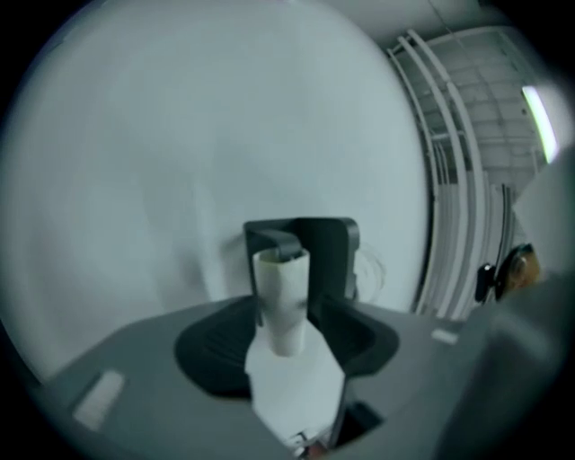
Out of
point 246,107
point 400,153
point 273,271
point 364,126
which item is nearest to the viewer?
point 273,271

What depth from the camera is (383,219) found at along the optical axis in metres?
0.354

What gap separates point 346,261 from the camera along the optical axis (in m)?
0.126

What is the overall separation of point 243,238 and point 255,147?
12.2cm

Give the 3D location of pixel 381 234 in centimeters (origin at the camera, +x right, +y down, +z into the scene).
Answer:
(27.3, 1.5, 35.5)

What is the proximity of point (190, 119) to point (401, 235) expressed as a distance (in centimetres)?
70.4

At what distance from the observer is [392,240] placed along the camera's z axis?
1.345 ft

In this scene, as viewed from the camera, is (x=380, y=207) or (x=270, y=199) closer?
(x=270, y=199)

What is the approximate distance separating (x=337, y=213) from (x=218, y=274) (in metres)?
0.219

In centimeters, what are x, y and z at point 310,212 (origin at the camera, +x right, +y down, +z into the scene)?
(3.5, -2.7, 21.5)

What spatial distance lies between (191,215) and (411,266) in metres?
1.031

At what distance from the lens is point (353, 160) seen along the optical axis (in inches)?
10.43

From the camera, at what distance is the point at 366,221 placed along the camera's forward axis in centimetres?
30.2

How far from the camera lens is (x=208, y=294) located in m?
0.147

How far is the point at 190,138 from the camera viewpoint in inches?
4.79

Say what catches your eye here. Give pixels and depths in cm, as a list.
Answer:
- old roll [280, 297]: 8.8 cm
- holder [328, 242]: 14.7 cm

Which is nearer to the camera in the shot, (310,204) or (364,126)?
(310,204)

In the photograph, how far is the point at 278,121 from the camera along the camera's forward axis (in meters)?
0.175
